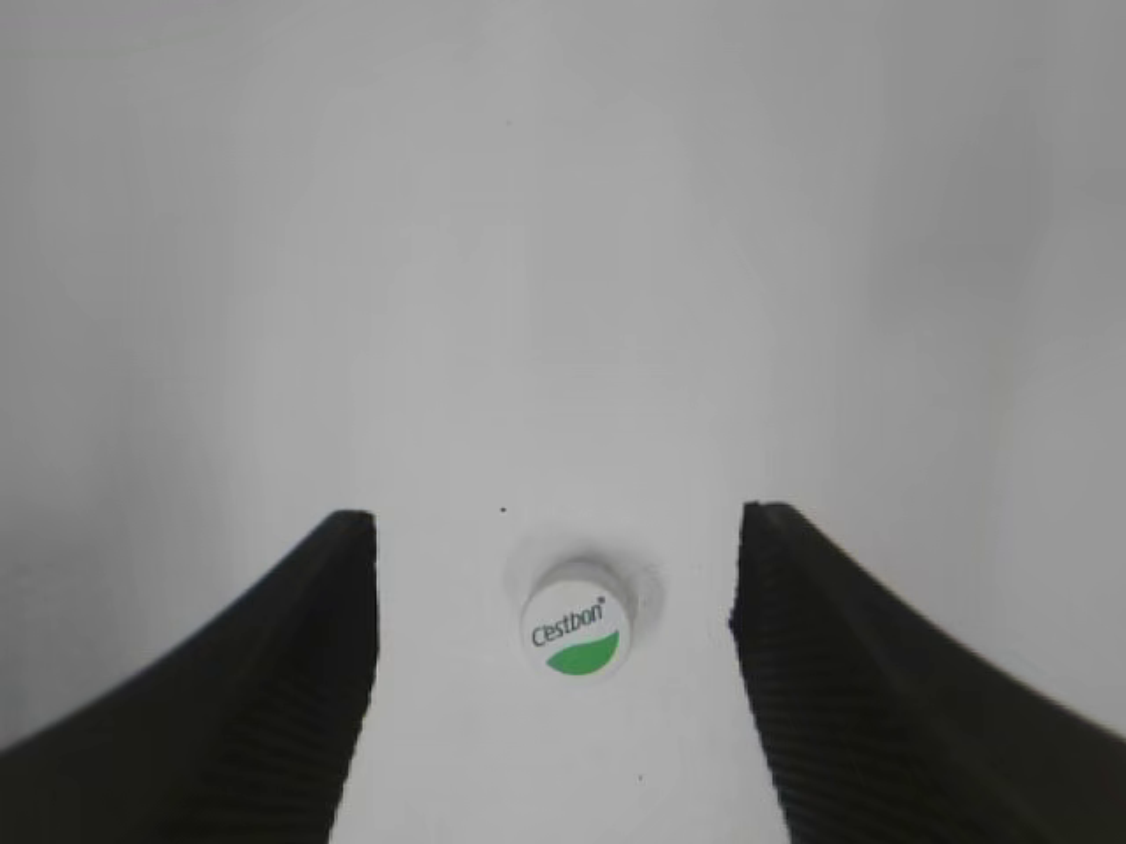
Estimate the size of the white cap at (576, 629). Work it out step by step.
Real span ~ 3.3 cm
Opposite edges: (576, 560), (576, 681)
Span in the image = 681 - 560 = 121 px
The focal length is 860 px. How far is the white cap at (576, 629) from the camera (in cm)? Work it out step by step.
Depth = focal length * real span / span in the image = 860 * 3.3 / 121 = 23.5 cm
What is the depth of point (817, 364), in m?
0.22
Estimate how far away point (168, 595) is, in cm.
25.2
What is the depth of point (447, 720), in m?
0.25
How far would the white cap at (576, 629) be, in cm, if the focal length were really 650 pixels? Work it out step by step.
Depth = focal length * real span / span in the image = 650 * 3.3 / 121 = 17.7 cm
